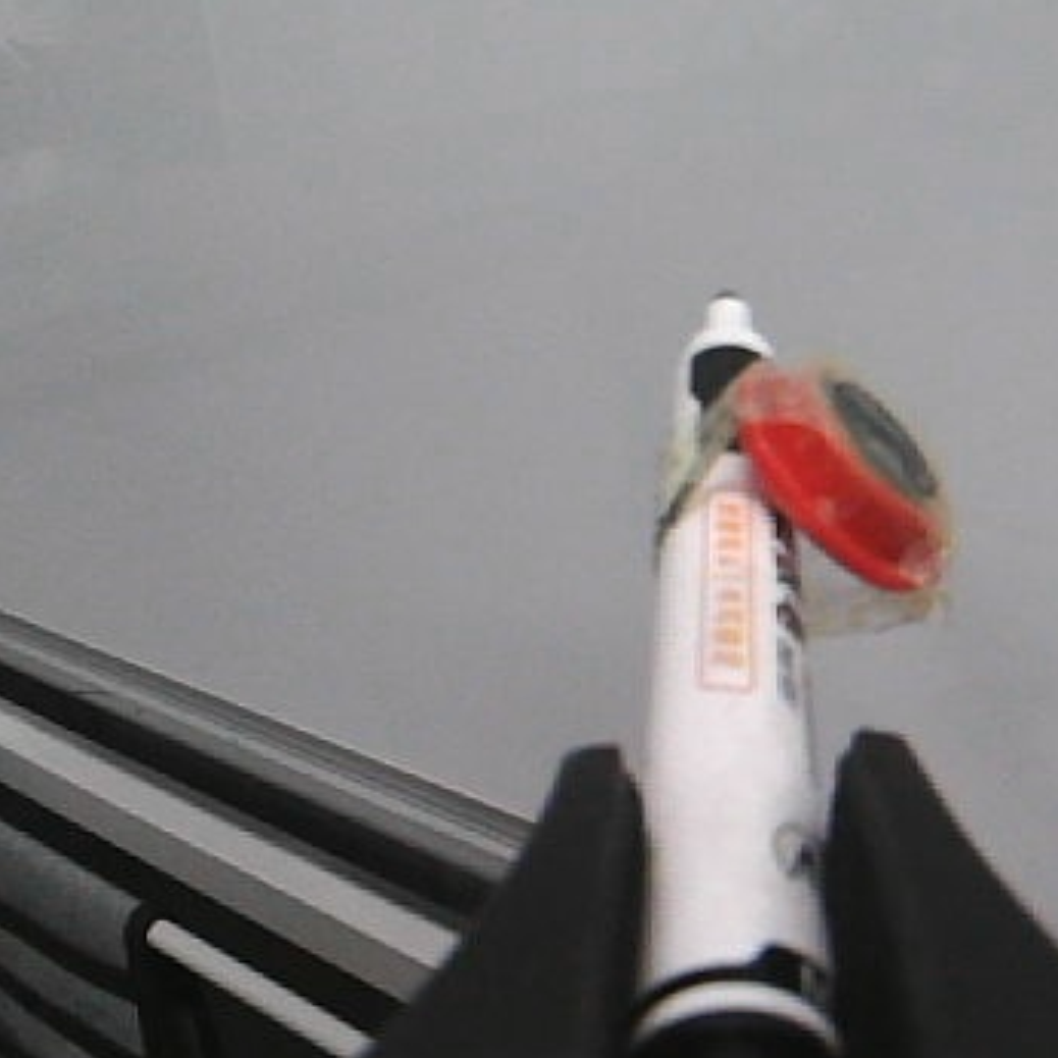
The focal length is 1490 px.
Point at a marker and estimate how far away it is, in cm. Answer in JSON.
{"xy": [732, 1022], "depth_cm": 9.1}
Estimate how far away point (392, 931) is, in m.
0.411
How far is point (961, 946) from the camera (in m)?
0.083
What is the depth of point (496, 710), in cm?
35.7
